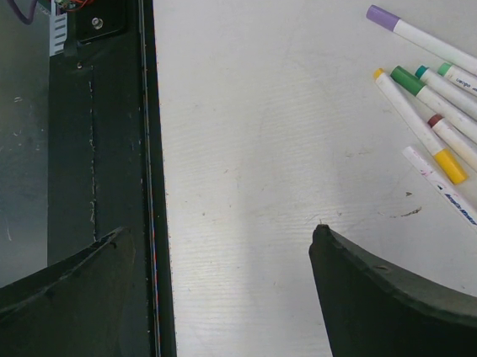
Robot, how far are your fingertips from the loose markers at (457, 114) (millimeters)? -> 264 mm
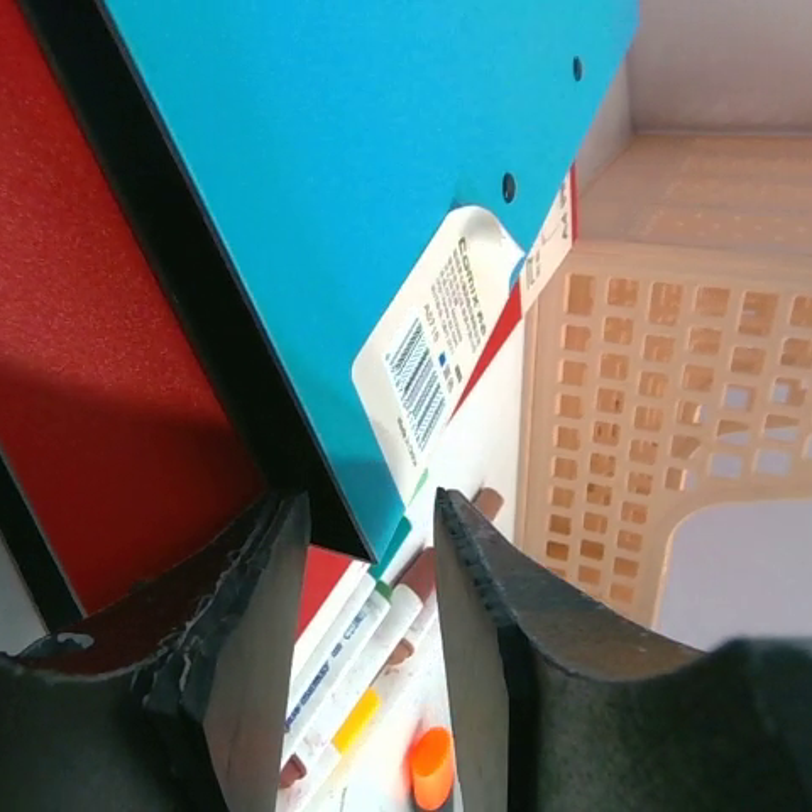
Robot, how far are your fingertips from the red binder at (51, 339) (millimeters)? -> 71 mm
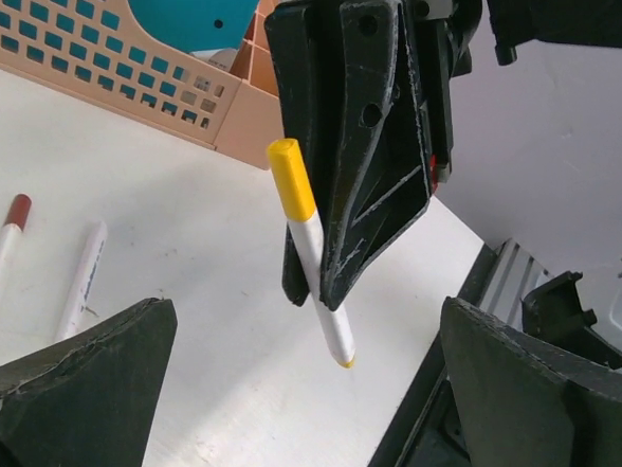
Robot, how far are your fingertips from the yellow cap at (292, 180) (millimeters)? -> 52 mm
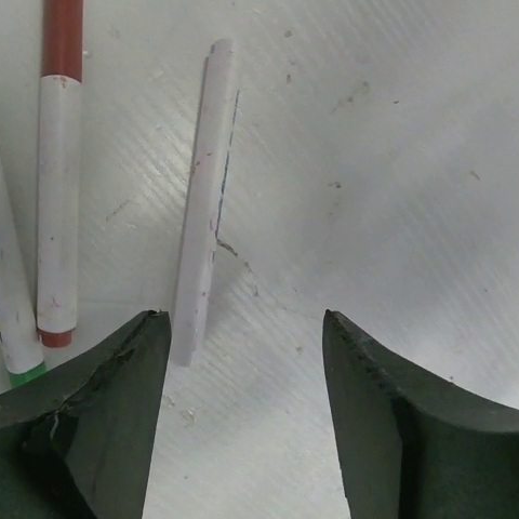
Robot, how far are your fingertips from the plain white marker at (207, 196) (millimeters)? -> 58 mm
